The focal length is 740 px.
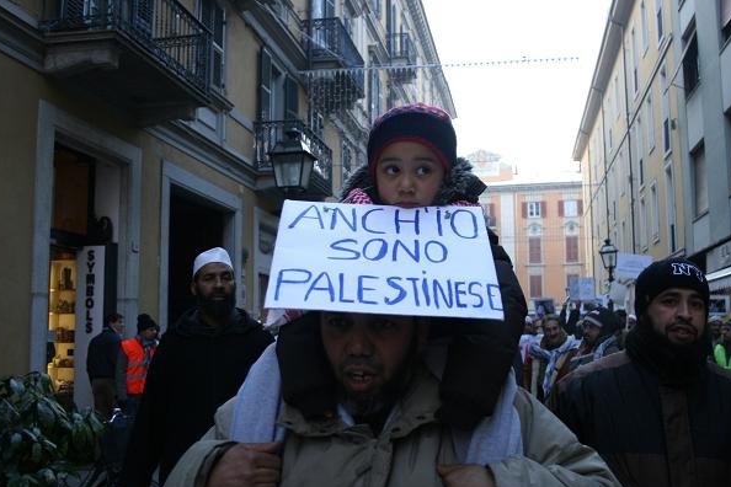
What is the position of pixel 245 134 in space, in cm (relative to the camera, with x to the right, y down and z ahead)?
(-244, -222, 1532)

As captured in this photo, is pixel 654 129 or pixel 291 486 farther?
pixel 654 129

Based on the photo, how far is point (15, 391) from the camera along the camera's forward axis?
389 cm

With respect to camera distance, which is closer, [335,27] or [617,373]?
[617,373]

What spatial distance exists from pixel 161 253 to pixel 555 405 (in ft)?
33.6

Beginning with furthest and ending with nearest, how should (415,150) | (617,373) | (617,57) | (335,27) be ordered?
(617,57) > (335,27) > (617,373) > (415,150)

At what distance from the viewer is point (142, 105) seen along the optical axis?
1112cm

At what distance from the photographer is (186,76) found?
35.6 feet

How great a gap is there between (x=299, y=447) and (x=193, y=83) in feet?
33.1

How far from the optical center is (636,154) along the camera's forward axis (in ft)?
94.9

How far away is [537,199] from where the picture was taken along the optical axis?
2600 inches

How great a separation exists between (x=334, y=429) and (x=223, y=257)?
2669mm

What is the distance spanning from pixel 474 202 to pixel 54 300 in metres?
10.6

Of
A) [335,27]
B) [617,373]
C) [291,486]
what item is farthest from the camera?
[335,27]

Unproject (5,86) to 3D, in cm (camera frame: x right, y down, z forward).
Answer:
(-411, -179, 869)

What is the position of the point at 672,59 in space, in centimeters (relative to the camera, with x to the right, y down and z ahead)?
(913, -546, 2196)

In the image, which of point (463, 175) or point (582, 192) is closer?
point (463, 175)

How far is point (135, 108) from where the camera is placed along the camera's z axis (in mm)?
11169

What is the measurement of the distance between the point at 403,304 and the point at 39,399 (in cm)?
297

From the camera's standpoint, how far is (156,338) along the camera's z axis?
979 centimetres

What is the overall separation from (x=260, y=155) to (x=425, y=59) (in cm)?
2859

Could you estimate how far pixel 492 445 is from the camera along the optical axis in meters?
1.56

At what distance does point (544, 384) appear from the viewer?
9.75 meters
